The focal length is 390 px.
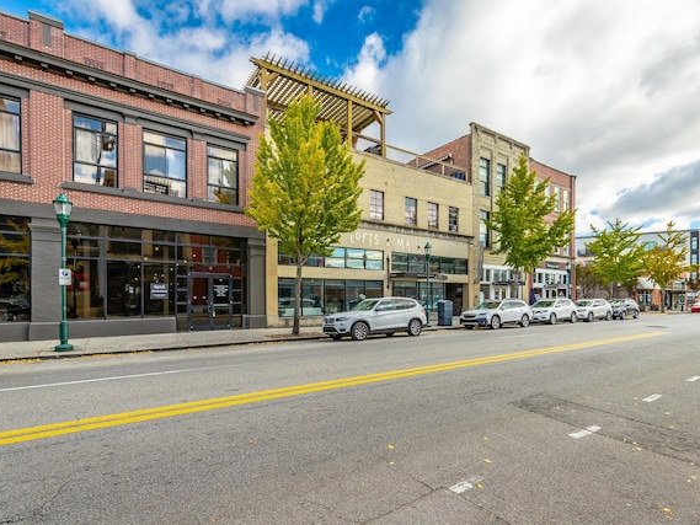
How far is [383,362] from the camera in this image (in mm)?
9497

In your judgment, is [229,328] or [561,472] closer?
[561,472]

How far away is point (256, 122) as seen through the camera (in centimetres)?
1904

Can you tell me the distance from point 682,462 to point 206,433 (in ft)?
17.3

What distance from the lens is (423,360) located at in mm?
9593

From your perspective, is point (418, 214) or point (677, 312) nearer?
point (418, 214)

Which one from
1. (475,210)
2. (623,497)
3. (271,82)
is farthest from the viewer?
(475,210)

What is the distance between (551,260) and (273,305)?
2827 centimetres

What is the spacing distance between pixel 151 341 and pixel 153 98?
995cm

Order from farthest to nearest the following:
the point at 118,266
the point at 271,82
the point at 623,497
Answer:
1. the point at 271,82
2. the point at 118,266
3. the point at 623,497

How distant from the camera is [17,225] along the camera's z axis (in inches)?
548

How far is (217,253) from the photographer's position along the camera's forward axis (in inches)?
699

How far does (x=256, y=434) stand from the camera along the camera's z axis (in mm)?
4682

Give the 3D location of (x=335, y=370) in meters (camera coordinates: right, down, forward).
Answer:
(-0.31, 2.34, 8.43)

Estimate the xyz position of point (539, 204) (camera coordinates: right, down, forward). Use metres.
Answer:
(13.40, -4.09, 26.84)

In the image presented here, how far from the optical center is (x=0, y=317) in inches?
531

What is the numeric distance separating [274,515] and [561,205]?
41.4 meters

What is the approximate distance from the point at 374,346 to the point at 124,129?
42.6 ft

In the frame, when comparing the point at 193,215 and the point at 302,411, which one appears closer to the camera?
the point at 302,411

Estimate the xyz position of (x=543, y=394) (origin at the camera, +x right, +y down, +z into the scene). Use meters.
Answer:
(3.29, 2.24, 6.47)

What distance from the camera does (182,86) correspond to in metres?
17.1

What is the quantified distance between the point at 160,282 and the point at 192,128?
680 centimetres

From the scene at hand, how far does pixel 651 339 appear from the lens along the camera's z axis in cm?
1404
